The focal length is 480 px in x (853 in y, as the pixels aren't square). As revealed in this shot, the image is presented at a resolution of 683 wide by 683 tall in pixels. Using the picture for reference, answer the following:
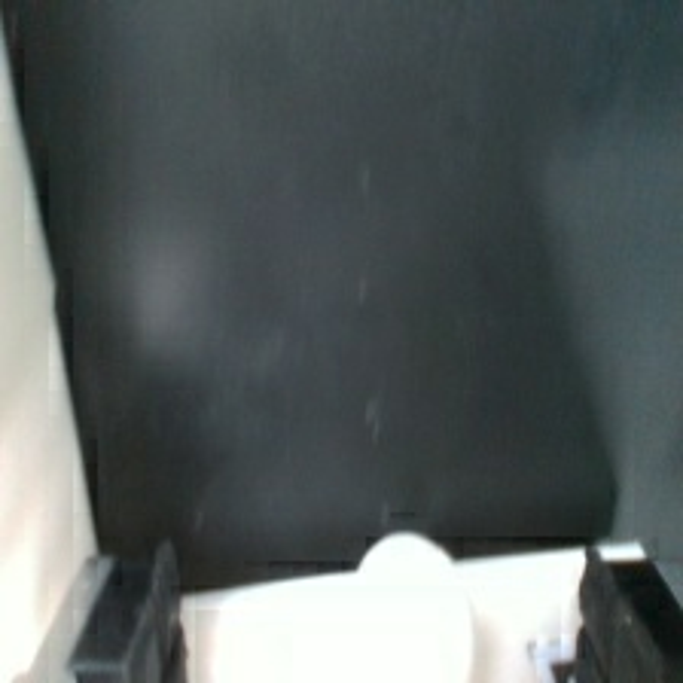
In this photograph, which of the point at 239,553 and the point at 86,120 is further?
the point at 239,553

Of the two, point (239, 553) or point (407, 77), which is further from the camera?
point (239, 553)

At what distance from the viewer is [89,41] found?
74 millimetres

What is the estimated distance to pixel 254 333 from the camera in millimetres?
89

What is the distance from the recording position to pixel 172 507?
3.81 inches

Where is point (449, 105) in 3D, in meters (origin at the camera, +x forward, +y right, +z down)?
(0.082, 0.018, -0.022)

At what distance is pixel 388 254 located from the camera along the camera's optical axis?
8.8 centimetres

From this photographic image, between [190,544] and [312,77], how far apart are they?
0.192 ft

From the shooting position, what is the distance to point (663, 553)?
0.115 meters

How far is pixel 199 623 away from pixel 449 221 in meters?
0.063

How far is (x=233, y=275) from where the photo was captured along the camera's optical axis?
0.282 feet

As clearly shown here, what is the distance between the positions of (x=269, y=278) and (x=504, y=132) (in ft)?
0.144

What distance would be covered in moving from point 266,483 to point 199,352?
0.82 inches

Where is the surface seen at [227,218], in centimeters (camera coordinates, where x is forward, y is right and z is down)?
(8.3, -2.1, -1.1)

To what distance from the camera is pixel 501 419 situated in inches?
3.93

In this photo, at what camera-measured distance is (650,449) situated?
0.106m

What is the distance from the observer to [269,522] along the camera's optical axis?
10.0 cm

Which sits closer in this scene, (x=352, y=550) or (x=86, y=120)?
(x=86, y=120)

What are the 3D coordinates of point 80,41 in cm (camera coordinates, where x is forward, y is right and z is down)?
(7.4, -4.1, -2.5)

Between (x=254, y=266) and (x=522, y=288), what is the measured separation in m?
0.051
